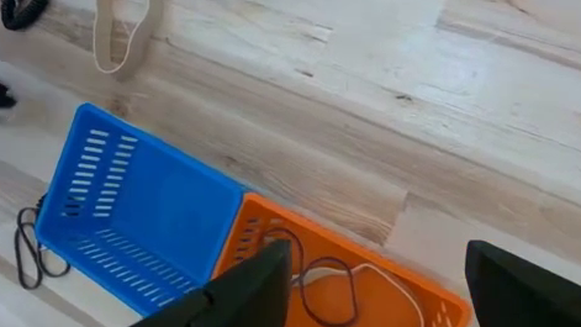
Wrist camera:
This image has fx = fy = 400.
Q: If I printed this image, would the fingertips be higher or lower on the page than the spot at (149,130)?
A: Lower.
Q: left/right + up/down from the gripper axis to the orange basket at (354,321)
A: 3 millimetres left, then 137 millimetres down.
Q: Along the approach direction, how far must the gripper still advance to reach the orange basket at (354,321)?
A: 142 millimetres.
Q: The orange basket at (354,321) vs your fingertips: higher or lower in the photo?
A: Lower.
